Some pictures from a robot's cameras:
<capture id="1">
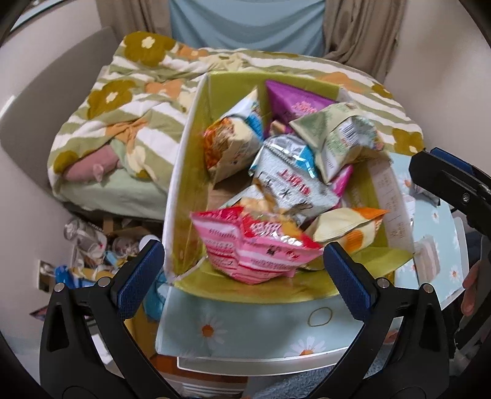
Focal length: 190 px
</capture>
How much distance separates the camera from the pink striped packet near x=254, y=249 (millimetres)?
It's roughly 150 millimetres from the lens.
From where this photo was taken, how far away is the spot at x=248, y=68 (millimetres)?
About 888 millimetres from the camera.
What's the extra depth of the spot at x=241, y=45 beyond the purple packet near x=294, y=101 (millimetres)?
Just about 929 millimetres.
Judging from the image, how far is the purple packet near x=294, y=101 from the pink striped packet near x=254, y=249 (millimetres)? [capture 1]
Approximately 241 millimetres.
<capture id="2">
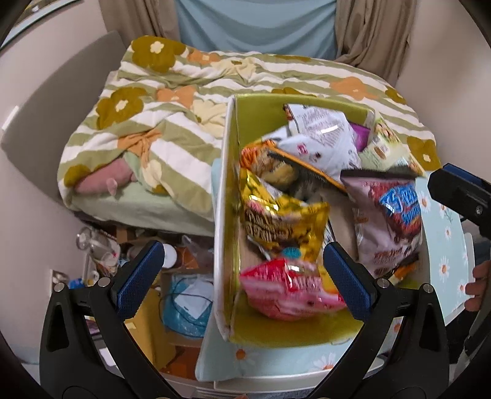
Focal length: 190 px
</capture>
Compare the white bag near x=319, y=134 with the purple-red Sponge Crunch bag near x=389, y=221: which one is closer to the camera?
The purple-red Sponge Crunch bag, by the look of it.
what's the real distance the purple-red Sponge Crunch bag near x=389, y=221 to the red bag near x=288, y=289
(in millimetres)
roughly 124 millimetres
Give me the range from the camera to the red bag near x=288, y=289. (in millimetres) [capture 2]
The depth is 160 millimetres.
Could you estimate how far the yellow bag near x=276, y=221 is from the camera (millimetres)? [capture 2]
Depth: 204 millimetres.
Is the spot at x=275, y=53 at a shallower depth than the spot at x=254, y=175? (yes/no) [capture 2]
No.
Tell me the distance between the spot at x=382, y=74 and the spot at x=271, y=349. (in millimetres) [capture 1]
It comes to 1908 millimetres.
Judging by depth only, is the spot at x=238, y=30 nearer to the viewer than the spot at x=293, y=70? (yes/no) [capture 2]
No.
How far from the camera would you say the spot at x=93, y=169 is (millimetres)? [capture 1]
Estimated at 573 millimetres.
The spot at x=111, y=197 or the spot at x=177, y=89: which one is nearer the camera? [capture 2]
The spot at x=111, y=197 is the nearer one.
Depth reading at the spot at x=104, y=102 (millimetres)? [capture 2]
It's roughly 711 millimetres from the lens.
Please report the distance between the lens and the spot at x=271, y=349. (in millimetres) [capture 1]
I'd estimate 212 millimetres.
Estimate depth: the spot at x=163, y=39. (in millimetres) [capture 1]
Roughly 753 millimetres.
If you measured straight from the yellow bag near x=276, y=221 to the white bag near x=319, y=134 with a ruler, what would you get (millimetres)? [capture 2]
Best guess: 110 millimetres.
